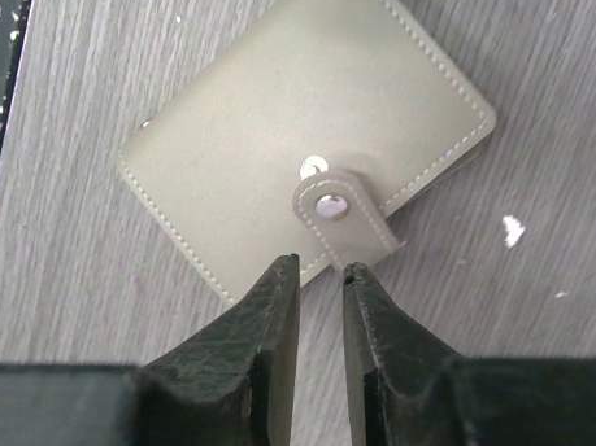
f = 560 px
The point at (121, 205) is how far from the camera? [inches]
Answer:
Maybe 8.6 inches.
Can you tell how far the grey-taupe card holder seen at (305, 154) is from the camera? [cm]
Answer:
About 17.4 centimetres from the camera.
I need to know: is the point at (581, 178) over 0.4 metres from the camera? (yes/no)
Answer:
no
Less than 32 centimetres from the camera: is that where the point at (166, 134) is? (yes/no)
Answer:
yes
